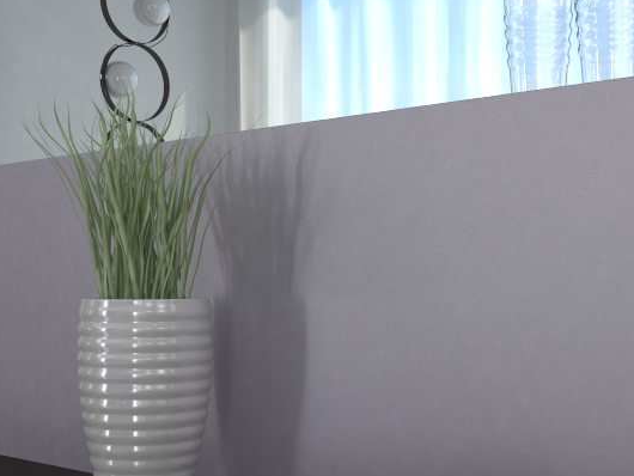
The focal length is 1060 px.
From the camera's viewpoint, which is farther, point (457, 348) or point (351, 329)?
point (351, 329)

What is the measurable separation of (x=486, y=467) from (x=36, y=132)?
434cm

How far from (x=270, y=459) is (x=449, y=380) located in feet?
0.92

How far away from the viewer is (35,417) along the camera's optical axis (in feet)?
5.19

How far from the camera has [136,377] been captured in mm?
1127

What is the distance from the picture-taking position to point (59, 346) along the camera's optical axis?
1.54 meters

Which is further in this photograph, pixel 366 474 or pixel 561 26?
pixel 366 474

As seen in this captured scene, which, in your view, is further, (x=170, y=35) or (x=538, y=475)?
(x=170, y=35)

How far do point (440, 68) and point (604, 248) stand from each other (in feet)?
12.7

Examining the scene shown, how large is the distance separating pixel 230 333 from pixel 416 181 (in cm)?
33

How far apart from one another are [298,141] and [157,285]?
23 centimetres

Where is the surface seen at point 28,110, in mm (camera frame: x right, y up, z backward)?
(-1342, 592, -5020)

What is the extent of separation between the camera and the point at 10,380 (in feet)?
5.36

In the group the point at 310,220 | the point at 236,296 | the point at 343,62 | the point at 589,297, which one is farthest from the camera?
the point at 343,62

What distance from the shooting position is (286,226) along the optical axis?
48.4 inches

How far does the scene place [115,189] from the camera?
114 centimetres

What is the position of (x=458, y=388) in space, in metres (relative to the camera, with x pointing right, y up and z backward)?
(0.14, -0.15, -1.05)

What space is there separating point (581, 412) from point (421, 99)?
400 cm

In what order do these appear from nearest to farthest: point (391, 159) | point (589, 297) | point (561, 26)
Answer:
point (589, 297) < point (561, 26) < point (391, 159)

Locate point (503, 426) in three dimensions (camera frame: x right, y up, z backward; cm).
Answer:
(18, -18, -102)

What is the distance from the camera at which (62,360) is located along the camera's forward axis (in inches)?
60.5

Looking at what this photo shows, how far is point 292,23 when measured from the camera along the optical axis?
539cm

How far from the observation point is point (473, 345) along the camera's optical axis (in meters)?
1.04
